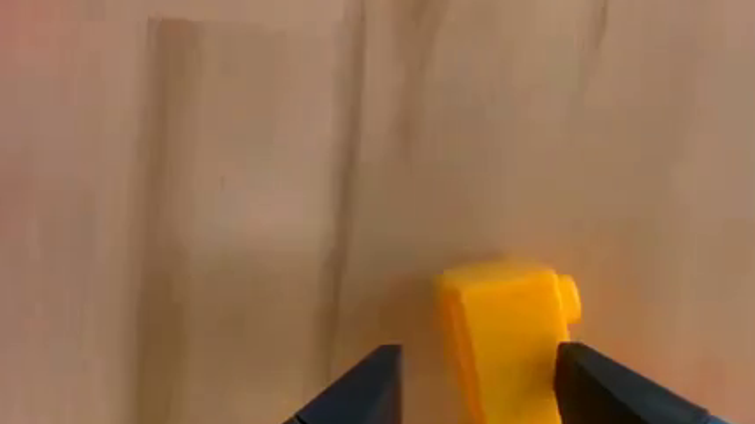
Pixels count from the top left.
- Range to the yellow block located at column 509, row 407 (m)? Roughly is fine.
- ~0.11 metres
